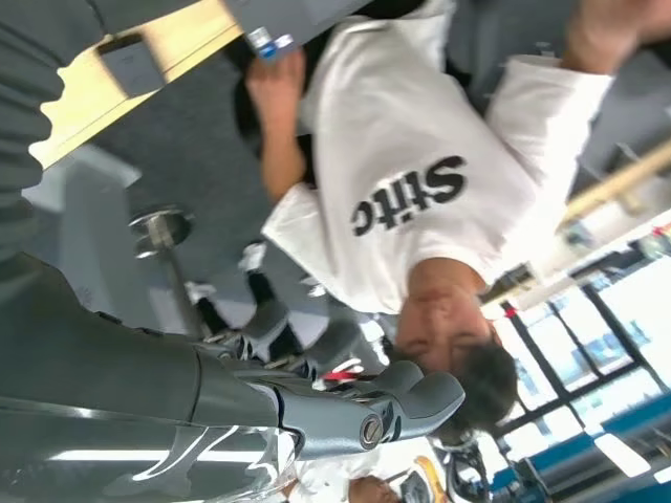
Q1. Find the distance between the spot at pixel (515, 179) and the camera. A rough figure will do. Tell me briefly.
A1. The depth is 768 mm.

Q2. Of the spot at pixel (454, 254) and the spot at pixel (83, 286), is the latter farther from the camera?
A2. Yes.

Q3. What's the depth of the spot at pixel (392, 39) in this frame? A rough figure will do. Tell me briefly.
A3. Its depth is about 827 mm.

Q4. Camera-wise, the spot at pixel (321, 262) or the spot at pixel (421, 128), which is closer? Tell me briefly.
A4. That would be the spot at pixel (421, 128).

